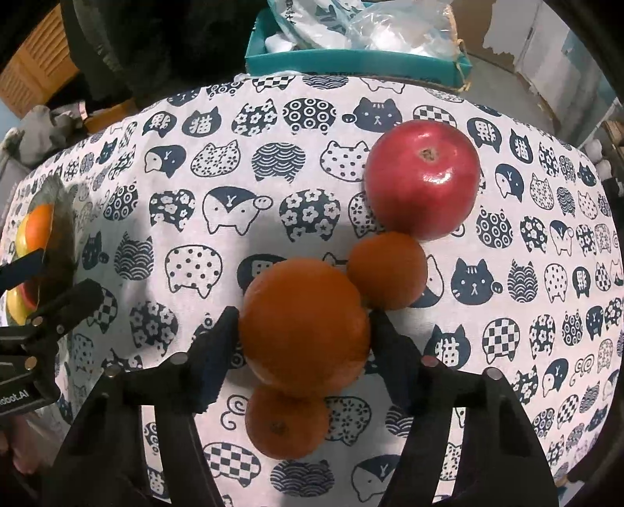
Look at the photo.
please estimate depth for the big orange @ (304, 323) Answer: 8.8 centimeters
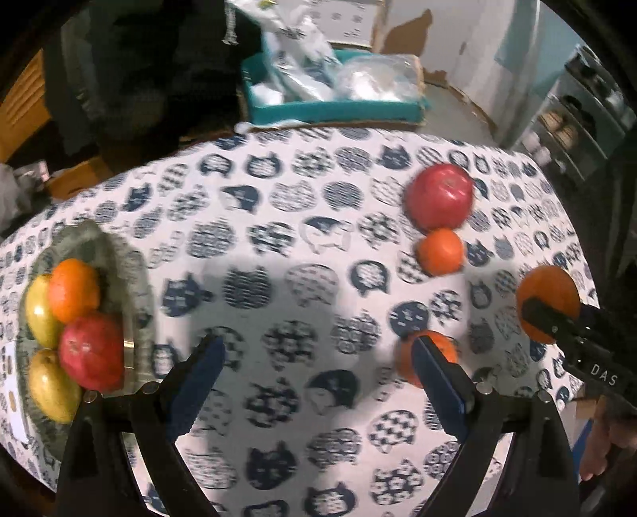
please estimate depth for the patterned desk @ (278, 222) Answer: 21.2 centimeters
